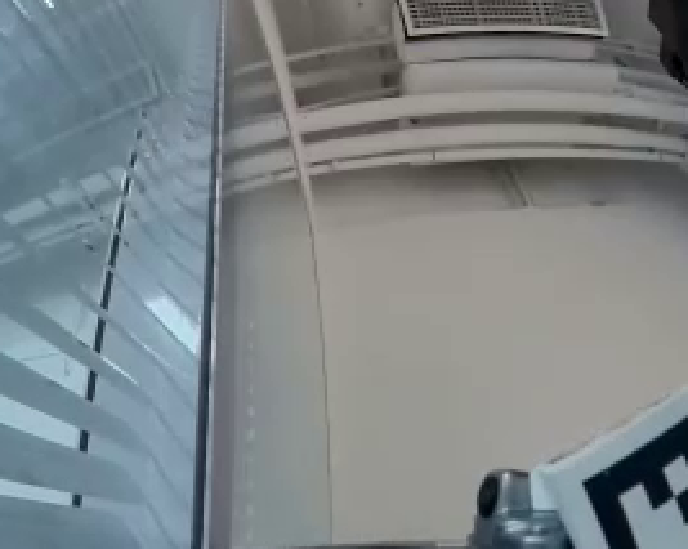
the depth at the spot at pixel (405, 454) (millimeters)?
I'd estimate 1547 millimeters.
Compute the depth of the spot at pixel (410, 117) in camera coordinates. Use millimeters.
The depth is 1935 millimeters.
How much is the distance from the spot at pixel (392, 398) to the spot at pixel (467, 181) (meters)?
Approximately 1.407 meters.
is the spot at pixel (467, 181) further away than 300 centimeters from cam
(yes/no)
No
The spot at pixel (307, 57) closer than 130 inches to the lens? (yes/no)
Yes
